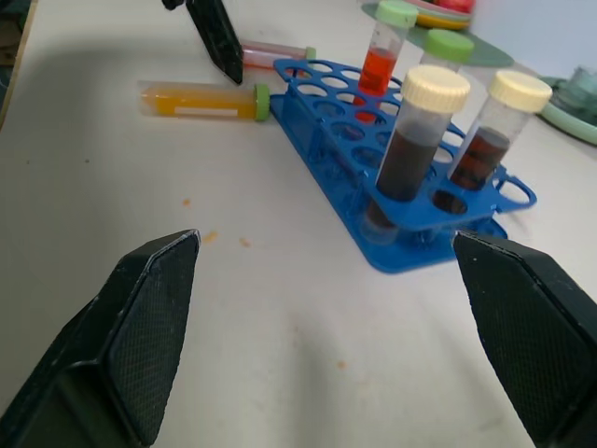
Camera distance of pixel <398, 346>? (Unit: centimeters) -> 20.4 centimeters or so.
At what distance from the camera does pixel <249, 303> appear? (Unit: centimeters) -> It's roughly 20.6 centimeters from the lens.
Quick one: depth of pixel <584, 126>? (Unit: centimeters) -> 47.5 centimeters or so.
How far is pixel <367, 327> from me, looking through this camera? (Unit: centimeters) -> Maybe 21.0 centimeters.
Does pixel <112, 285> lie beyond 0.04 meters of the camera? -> yes
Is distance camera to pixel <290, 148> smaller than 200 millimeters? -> no
